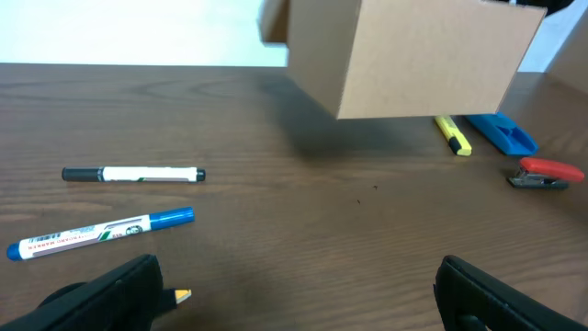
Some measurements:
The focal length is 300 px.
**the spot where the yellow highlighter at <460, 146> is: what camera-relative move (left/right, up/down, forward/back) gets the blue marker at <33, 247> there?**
right by 45.8 centimetres / up by 9.4 centimetres / forward by 21.4 centimetres

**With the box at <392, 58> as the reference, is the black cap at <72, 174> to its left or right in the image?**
left

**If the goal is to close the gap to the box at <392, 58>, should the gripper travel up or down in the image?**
up

